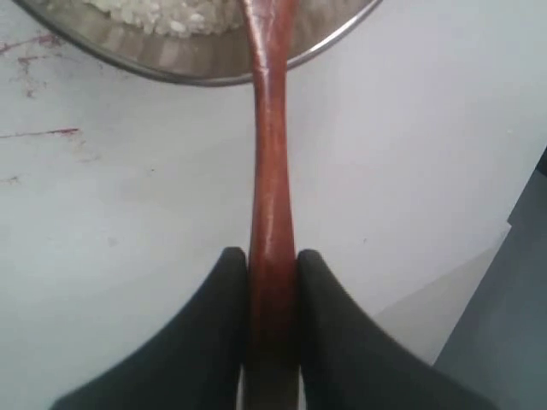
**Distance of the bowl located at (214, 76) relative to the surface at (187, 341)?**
0.077 meters.

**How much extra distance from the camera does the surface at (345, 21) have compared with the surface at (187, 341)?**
0.069 meters.

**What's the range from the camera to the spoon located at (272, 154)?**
0.106 meters.

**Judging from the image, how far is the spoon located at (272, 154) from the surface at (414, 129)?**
0.235 meters.

